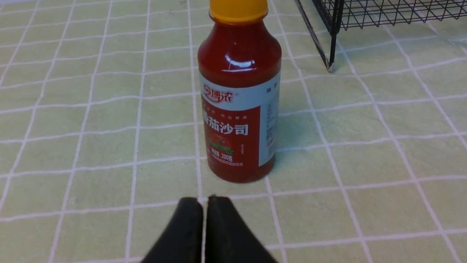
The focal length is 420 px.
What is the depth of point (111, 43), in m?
0.456
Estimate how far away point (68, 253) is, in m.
0.268
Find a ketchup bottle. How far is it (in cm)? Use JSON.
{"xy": [240, 53], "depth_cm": 23.3}
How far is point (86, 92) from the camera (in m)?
0.392
